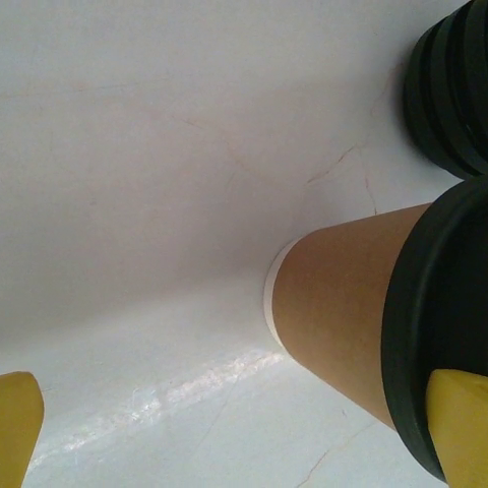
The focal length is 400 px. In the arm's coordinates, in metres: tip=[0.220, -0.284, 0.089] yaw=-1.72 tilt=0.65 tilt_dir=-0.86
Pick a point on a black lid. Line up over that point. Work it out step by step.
Black lid: pixel (467, 275)
Spot straight below the gripper: (150, 336)
Gap right in the picture ≈ 0.049 m
Gap up in the picture ≈ 0.027 m
Picture right, in the arm's axes = (cos(yaw), sin(yaw)) = (cos(-1.72), sin(-1.72)) = (-0.149, -0.989)
Picture up, in the arm's axes = (-sin(yaw), cos(yaw)) = (0.989, -0.149)
Move = gap right * picture right + gap up * picture up = 0.049 * (-0.149, -0.989) + 0.027 * (0.989, -0.149) = (0.019, -0.052) m
New position = tip + move = (0.220, -0.284) + (0.019, -0.052) = (0.239, -0.336) m
Distance to move = sqrt(0.019^2 + (-0.052)^2) = 0.055 m
Already lined up (within 0.02 m)? 0.055 >= 0.02, so no
